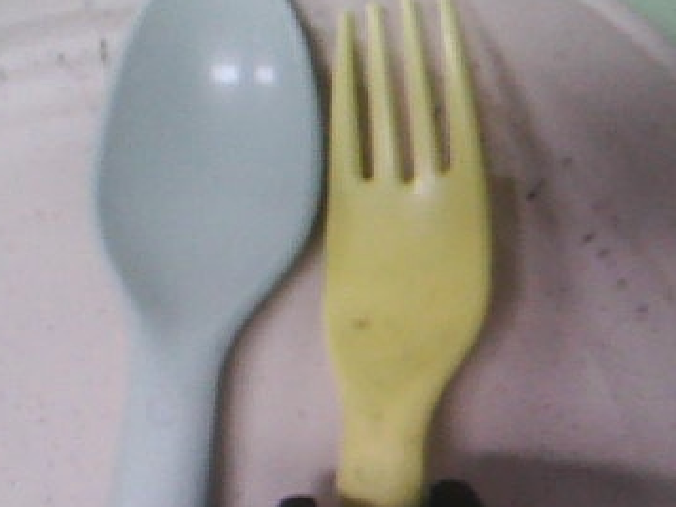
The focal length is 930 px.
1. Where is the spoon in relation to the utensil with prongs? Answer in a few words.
Next to it, on the left
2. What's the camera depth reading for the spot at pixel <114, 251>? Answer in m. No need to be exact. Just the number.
0.13
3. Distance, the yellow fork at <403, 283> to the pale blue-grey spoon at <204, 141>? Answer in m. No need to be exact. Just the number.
0.04
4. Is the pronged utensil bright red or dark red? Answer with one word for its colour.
Yellow
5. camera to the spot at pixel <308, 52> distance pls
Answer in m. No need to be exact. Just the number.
0.14
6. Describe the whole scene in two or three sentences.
A pale blue-grey spoon and a yellow fork lie side by side on a pale, pinkish-white surface with some dark specks. Small dark shapes, probably the gripper's tips, show at the bottom edge near the fork's handle. The picture is close up and slightly blurry.
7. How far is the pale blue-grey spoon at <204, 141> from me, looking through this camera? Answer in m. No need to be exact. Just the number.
0.14
